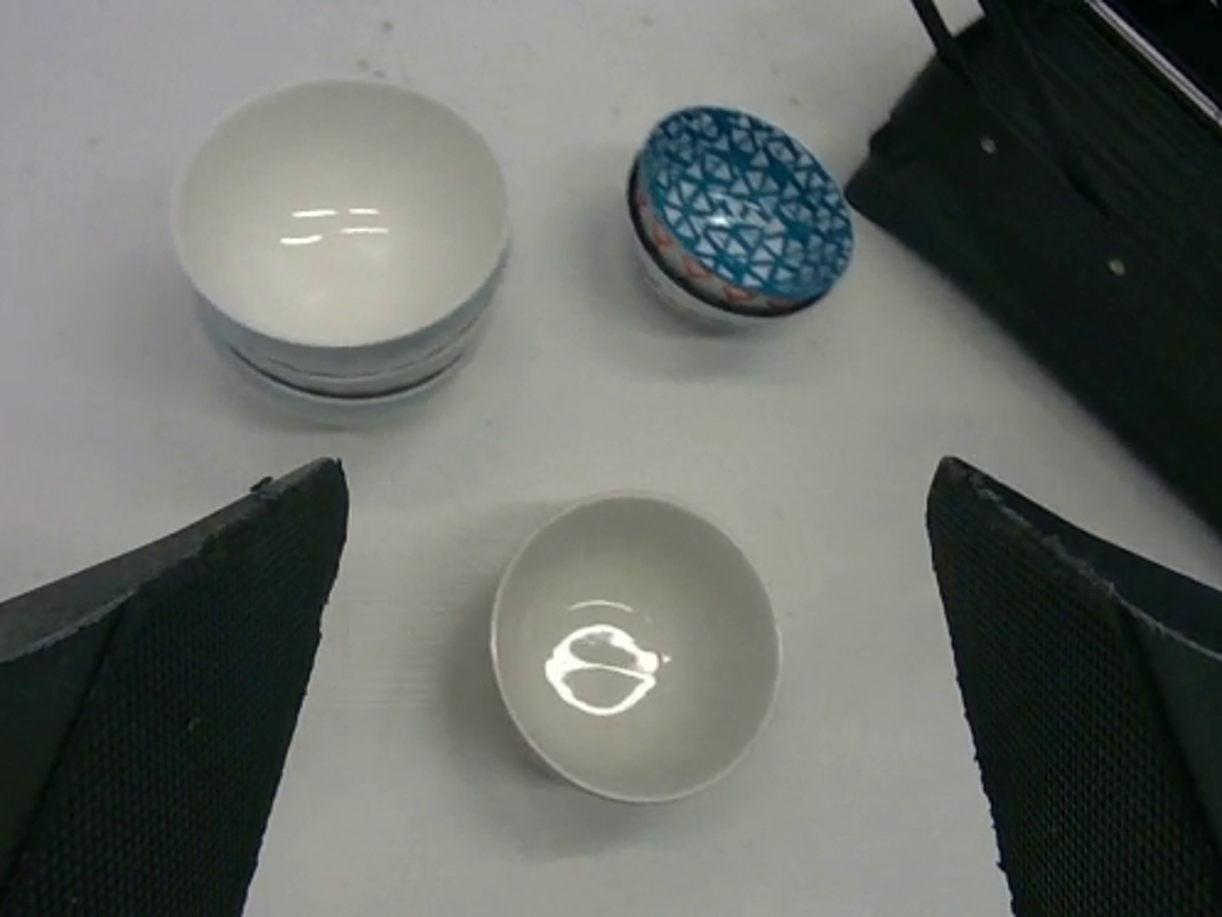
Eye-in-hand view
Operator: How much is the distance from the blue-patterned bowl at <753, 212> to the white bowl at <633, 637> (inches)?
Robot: Estimated: 9.2 inches.
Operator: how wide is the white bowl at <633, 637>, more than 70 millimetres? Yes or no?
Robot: Yes.
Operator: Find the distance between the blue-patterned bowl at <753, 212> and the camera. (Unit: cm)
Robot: It's roughly 52.1 centimetres from the lens.
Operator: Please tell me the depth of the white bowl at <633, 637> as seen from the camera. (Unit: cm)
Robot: That's 42.3 centimetres.
